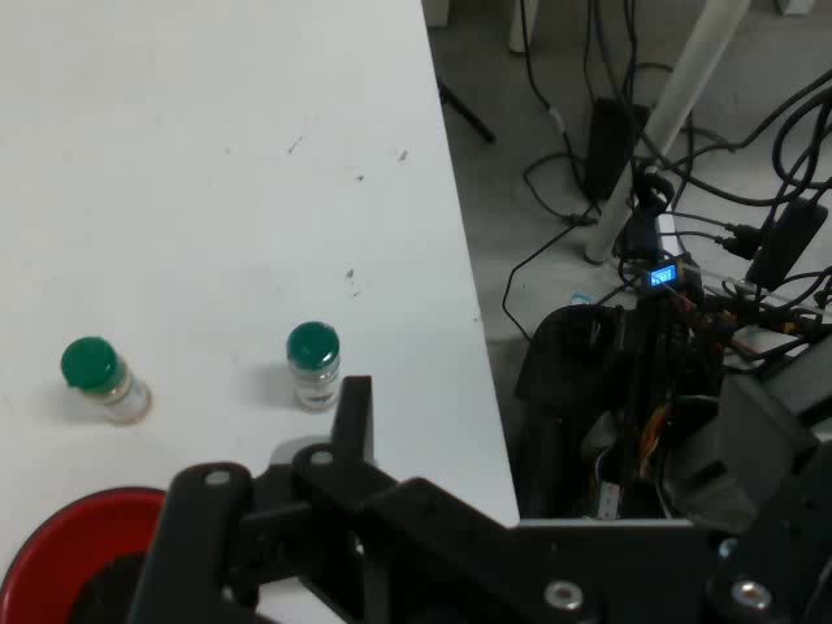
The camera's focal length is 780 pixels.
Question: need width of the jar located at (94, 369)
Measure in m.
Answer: 0.037m, roughly.

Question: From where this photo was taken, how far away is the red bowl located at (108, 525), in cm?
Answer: Roughly 55.9cm.

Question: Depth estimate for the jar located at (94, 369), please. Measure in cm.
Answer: I'd estimate 53.5cm.

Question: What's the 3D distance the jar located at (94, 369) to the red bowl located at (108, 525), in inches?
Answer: Around 4.5in.

